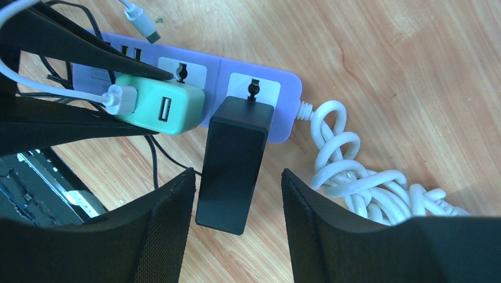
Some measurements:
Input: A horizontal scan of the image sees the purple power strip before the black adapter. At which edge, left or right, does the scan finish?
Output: right
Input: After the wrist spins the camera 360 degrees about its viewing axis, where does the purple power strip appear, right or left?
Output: left
